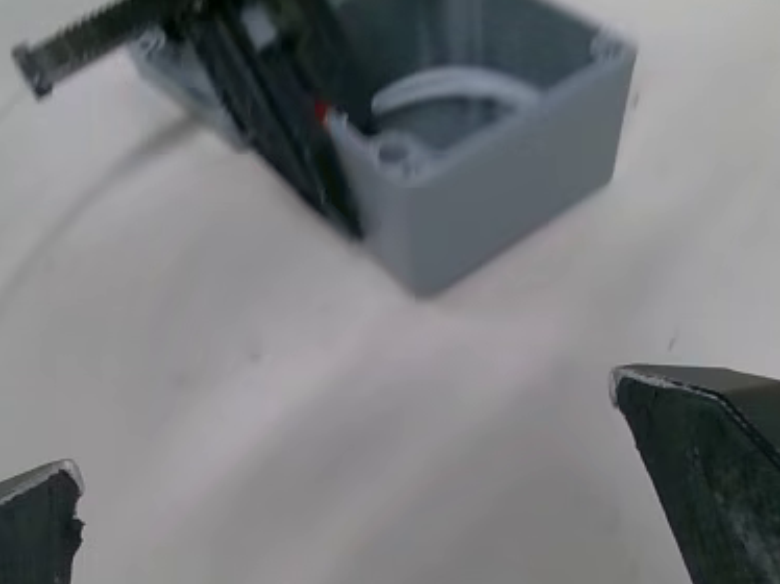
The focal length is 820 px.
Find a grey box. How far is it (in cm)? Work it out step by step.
Location: (501, 96)
Opposite edges: (347, 176), (584, 21)
Span in pixels = sqrt((584 - 347)**2 + (176 - 21)**2) = 283 px
Real span ~ 7.2 cm
Distance = focal length * real span / span in pixels = 820 * 7.2 / 283 = 20.9 cm
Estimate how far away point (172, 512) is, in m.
0.202
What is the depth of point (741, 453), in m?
0.077
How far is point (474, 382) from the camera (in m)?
0.204
